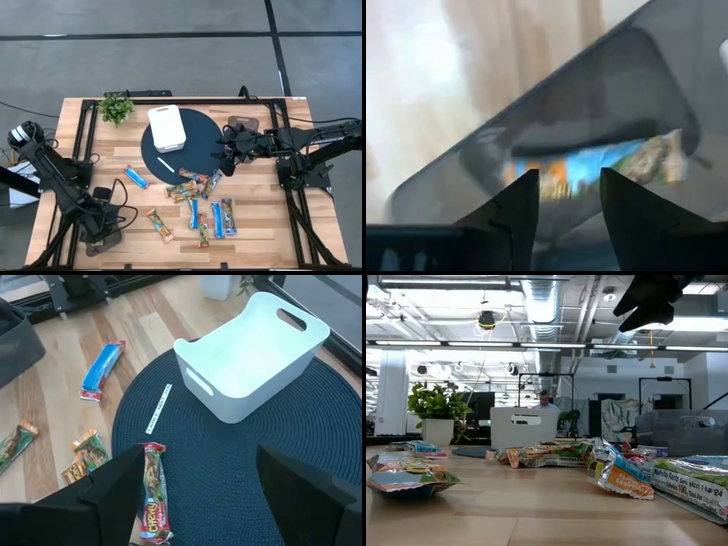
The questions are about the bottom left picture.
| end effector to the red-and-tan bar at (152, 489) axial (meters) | 0.158 |
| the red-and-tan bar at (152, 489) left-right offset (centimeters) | left 4.2 |
